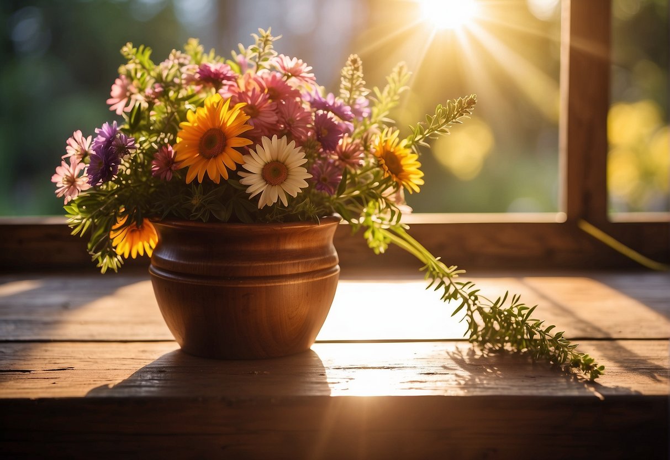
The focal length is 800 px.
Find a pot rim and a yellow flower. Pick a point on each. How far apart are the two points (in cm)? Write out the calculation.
Pot rim: at (246, 226), depth ≈ 56.6 cm
Yellow flower: at (211, 139), depth ≈ 55.4 cm
Difference in the image plane ≈ 6.4 cm
Depth difference = 56.6 - 55.4 = 1.2 cm
Straight-line distance = √(difference in the image plane² + depth difference²) = √(6.4² + 1.2²) = 6.5 cm
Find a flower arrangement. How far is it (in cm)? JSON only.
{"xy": [269, 166], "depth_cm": 55.8}
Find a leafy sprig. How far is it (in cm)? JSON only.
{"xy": [496, 313], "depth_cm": 62.5}
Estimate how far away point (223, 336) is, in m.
0.595
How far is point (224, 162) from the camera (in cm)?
55.3
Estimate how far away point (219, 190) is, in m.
0.572
